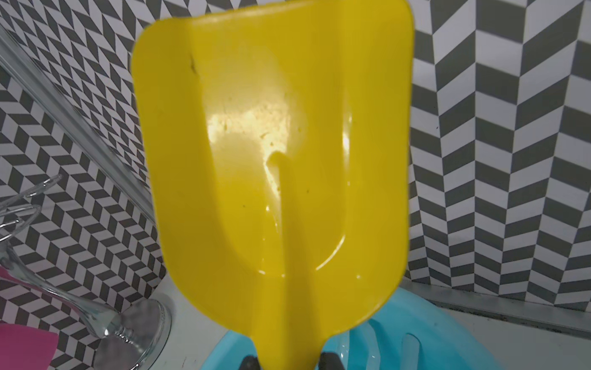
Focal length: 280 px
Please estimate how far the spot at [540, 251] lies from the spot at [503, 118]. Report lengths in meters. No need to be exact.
0.14 m

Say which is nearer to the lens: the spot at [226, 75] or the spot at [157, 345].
the spot at [226, 75]

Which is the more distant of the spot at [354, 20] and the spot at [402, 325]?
the spot at [402, 325]

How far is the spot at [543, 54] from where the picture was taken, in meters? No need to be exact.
0.19 m

